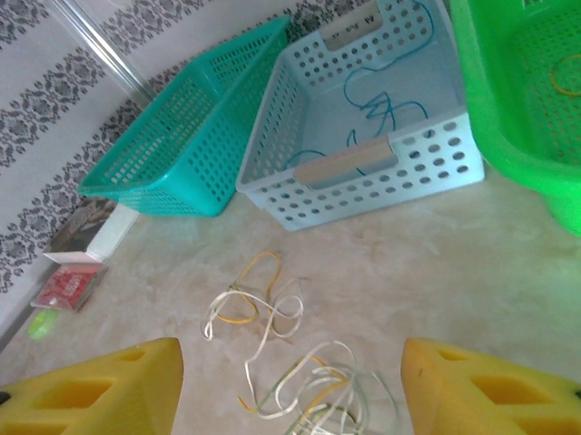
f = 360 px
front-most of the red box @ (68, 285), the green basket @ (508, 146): the green basket
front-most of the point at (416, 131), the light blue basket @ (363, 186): the point at (416, 131)
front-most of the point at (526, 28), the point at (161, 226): the point at (526, 28)
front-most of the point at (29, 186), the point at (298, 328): the point at (298, 328)
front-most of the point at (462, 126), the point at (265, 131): the point at (462, 126)
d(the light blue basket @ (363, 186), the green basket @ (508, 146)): 135 millimetres
